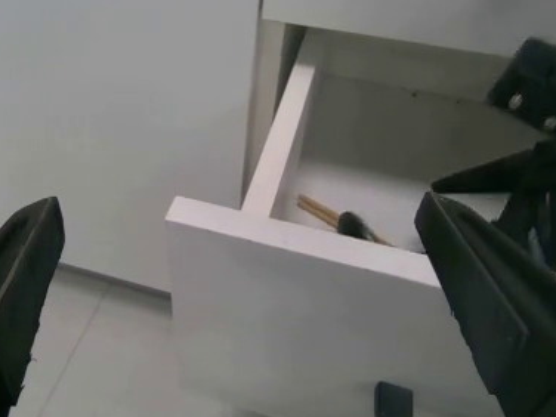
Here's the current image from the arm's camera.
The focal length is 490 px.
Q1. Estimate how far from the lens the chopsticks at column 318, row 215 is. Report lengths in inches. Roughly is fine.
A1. 19 in

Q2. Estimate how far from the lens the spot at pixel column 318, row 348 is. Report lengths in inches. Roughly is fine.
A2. 11 in

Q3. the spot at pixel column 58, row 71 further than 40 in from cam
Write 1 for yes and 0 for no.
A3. 0

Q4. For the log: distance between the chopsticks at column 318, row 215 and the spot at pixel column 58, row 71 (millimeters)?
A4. 298 mm

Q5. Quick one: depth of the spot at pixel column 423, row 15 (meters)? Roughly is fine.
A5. 0.37 m

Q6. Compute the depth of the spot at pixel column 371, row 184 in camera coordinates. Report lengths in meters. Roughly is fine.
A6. 0.54 m

